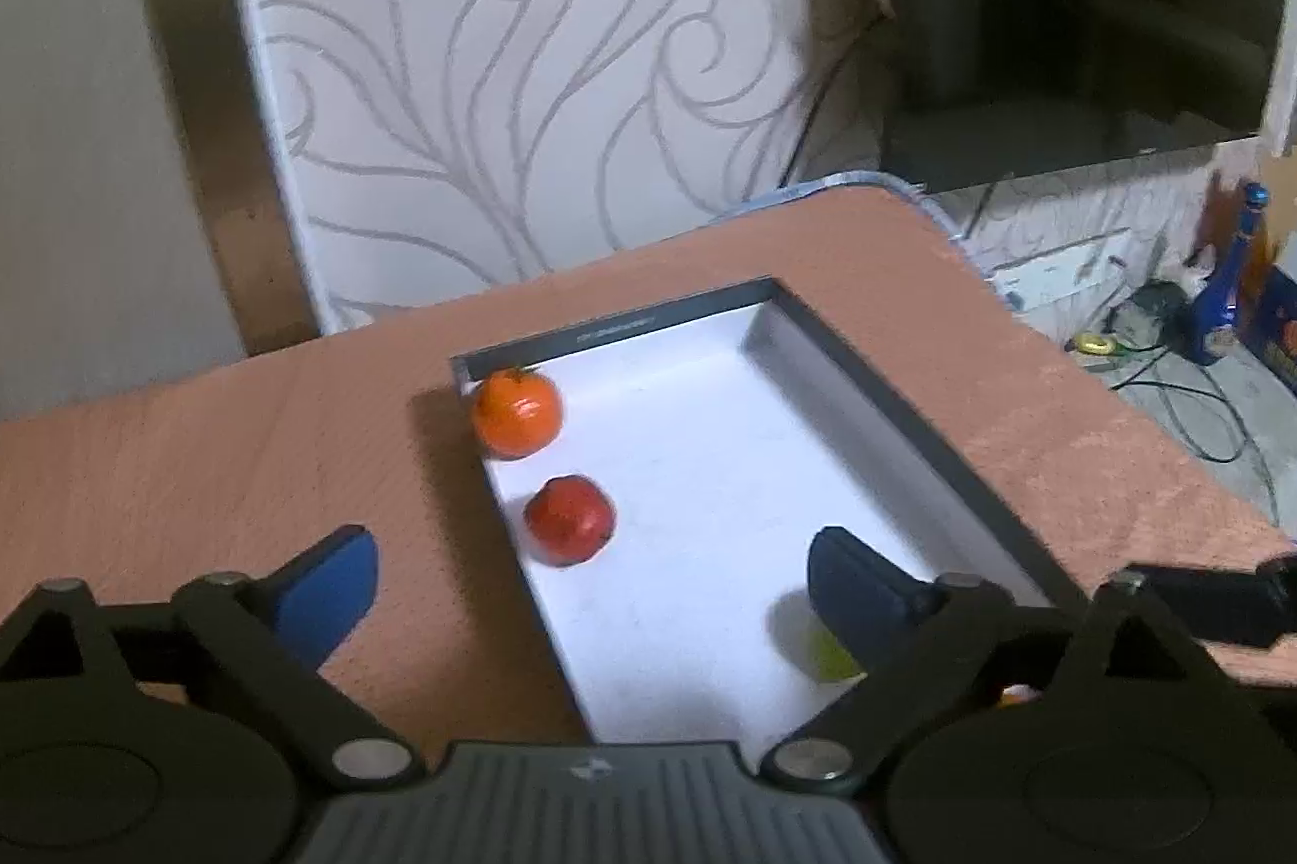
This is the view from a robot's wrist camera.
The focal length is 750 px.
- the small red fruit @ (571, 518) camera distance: 0.28 m.
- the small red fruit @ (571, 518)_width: 0.03 m.
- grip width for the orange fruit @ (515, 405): 0.04 m.
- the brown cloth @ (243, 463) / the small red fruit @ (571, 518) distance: 0.18 m.
